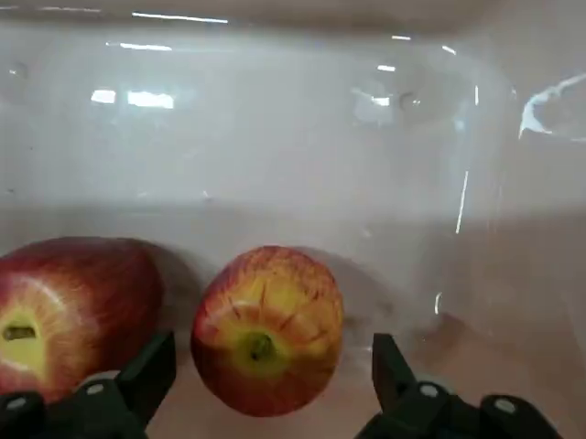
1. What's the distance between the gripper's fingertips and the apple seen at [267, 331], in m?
roughly 0.020 m
